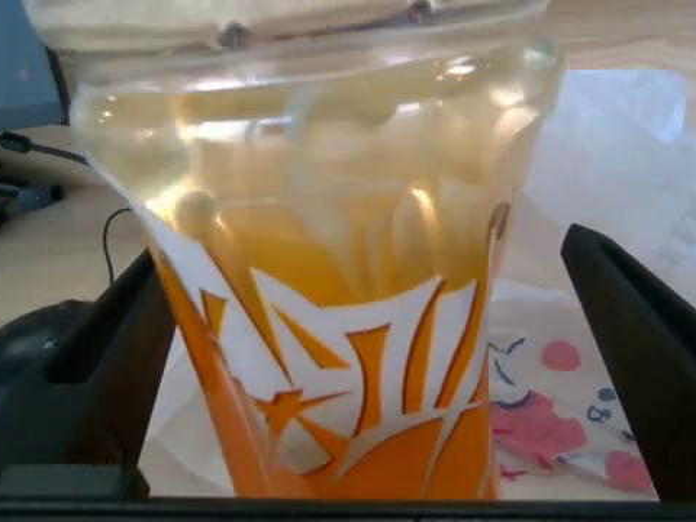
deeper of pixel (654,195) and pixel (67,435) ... pixel (654,195)
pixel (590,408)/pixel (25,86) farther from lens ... pixel (25,86)
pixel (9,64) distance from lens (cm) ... 31.8
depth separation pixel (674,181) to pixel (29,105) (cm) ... 17.4
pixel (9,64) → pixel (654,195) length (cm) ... 38.5
